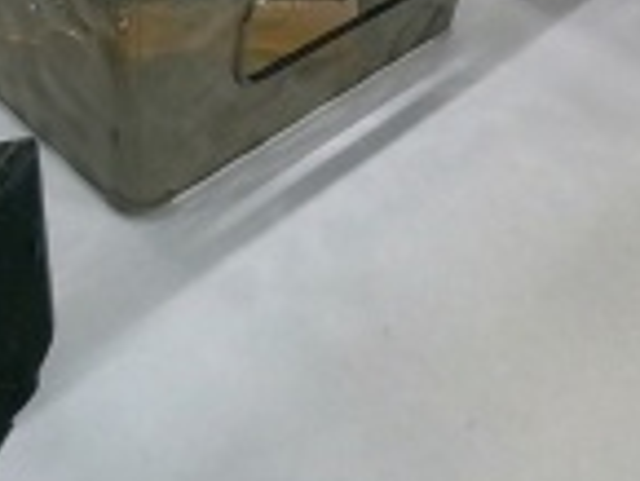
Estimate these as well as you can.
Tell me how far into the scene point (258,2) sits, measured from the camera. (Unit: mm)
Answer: 237 mm
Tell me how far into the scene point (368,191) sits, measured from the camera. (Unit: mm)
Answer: 284 mm
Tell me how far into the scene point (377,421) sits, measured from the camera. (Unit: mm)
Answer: 235 mm
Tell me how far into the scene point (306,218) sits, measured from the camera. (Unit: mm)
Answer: 274 mm
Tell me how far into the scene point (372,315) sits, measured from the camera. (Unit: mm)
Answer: 255 mm
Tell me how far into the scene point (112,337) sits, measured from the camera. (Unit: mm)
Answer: 240 mm
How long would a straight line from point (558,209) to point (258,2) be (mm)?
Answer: 114 mm
